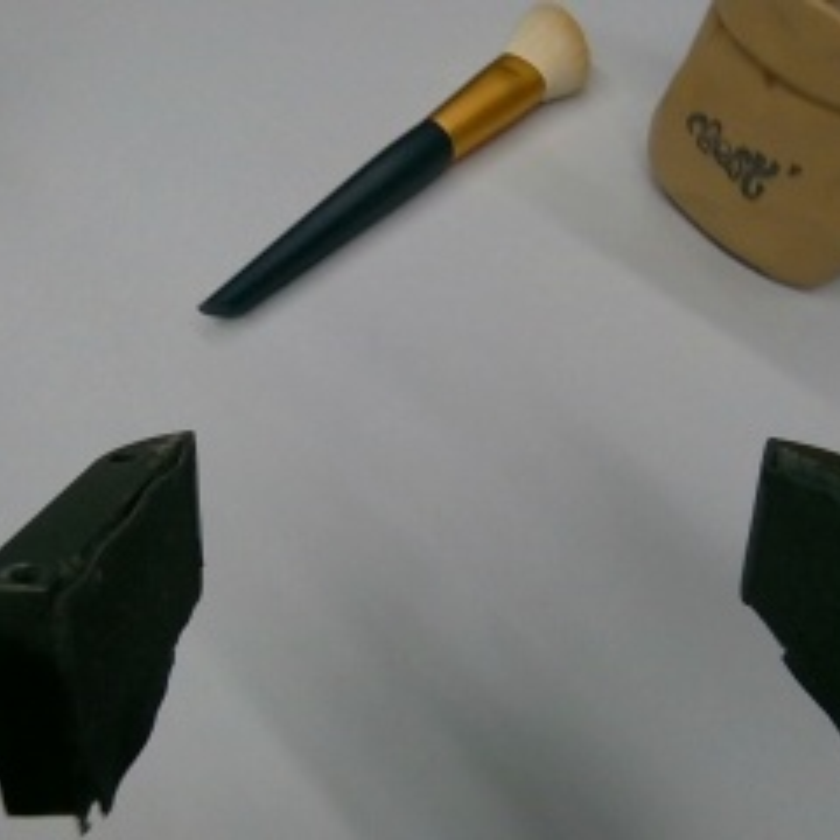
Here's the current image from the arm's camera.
Judging by the image, how wide do you think the gold ferrule at (x=498, y=96) is in cm?
1.9
Need depth of the makeup brush at (x=540, y=71) from the camera. In cm, please.
26.5
Camera-to-brush handle at (x=400, y=169) range in cm?
24.5
